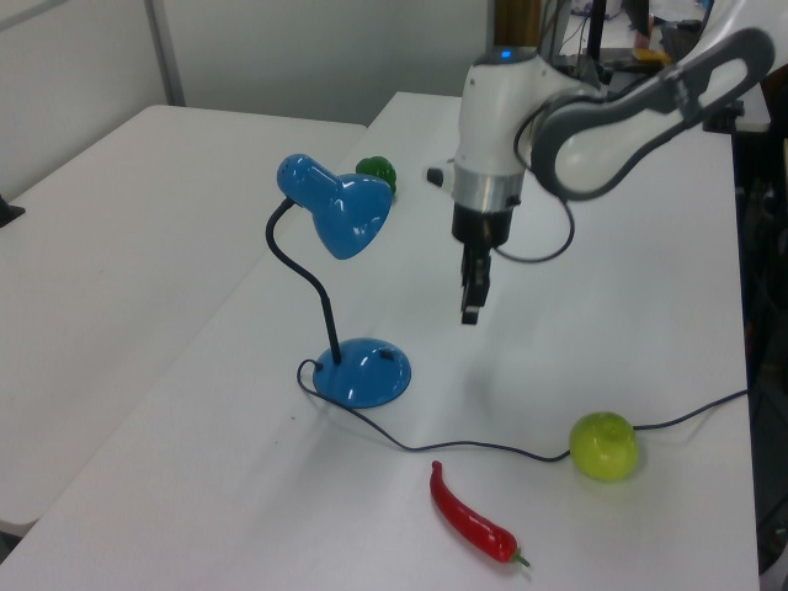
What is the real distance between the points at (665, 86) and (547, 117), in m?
0.123
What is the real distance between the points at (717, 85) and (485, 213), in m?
0.307
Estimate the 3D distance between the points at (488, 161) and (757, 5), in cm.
31.1
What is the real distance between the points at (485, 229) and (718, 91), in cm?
30.0
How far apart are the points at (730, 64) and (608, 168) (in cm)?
15.0
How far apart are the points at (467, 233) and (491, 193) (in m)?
0.066
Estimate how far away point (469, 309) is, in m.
1.000
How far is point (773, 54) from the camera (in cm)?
74.6
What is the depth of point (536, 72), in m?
0.832
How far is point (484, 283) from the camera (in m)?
0.934
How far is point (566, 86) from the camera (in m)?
0.845
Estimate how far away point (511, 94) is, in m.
0.829
